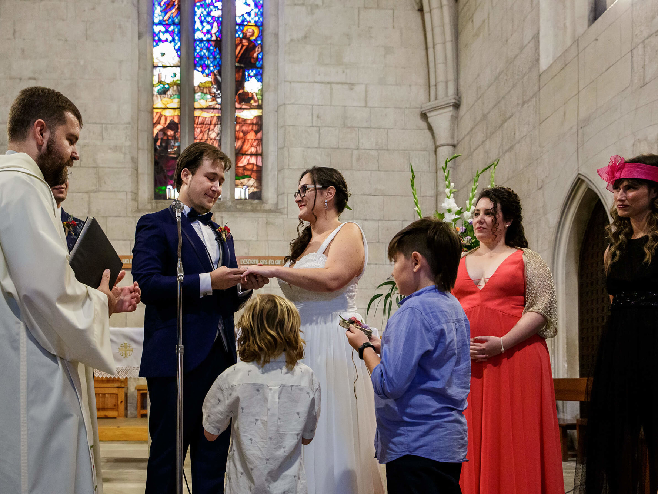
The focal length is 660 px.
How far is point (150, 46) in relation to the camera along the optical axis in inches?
362

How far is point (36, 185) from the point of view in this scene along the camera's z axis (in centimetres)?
192

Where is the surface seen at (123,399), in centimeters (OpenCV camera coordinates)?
(-243, 181, 775)

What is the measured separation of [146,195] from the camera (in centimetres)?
897

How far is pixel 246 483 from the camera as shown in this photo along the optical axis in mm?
2361

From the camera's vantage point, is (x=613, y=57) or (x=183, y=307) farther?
(x=613, y=57)

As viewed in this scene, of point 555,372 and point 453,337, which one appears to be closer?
point 453,337

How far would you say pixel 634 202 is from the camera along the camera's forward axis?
2903mm

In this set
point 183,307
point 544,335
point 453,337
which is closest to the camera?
point 453,337

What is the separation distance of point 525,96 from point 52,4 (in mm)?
6236

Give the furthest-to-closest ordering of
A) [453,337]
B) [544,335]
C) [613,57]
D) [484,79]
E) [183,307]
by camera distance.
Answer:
[484,79], [613,57], [544,335], [183,307], [453,337]

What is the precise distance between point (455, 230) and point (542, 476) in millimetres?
1656

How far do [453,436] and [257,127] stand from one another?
780 cm

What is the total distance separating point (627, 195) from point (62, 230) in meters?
2.31

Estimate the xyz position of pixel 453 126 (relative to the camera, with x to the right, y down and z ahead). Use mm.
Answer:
(1667, -1618, 8875)

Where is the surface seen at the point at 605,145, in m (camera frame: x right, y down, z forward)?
(2.13, -0.78, 5.13)

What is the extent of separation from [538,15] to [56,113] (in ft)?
17.5

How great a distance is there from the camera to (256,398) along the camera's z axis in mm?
2381

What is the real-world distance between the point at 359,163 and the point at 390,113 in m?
0.83

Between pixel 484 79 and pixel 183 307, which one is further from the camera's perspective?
pixel 484 79

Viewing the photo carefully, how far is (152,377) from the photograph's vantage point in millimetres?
2455

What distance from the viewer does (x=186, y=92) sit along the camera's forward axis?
9286 mm

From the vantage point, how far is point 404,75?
910 cm
